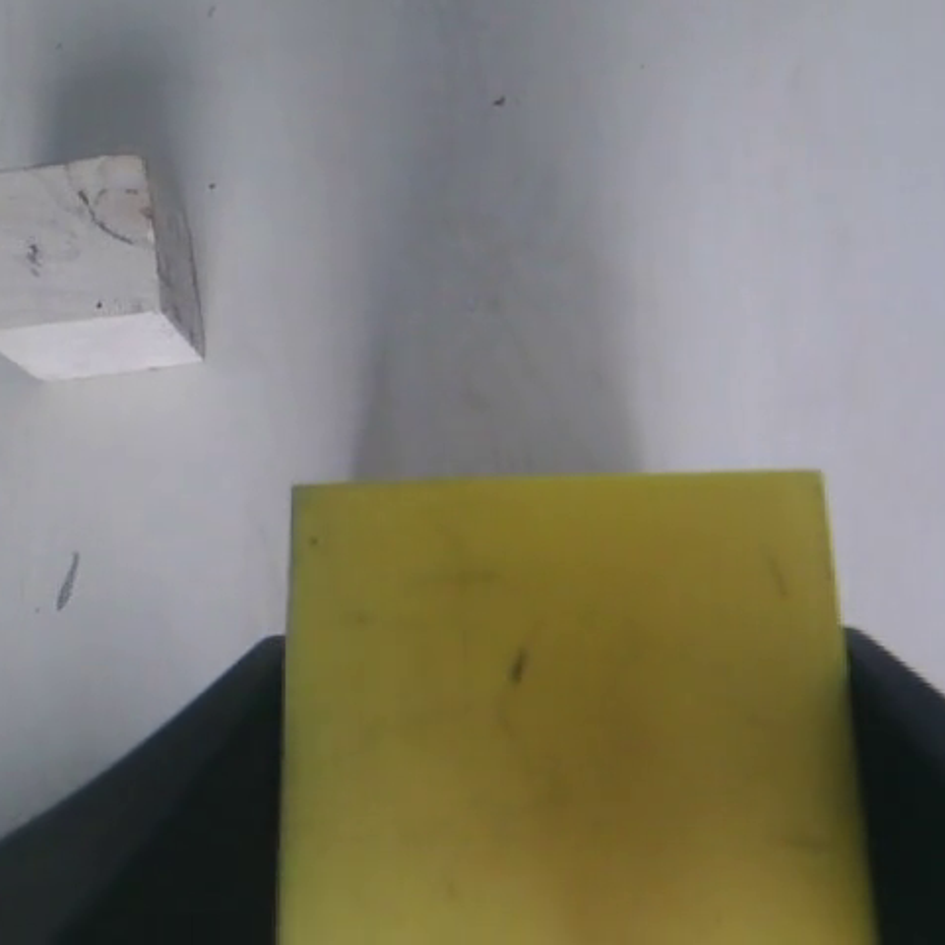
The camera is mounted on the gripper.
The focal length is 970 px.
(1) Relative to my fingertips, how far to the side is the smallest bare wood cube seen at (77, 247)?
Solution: It comes to 10.8 cm left.
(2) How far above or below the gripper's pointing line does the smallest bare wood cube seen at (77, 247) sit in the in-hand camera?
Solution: Target offset 3.6 cm up.
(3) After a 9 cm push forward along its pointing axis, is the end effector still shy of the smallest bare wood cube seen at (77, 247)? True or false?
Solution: True
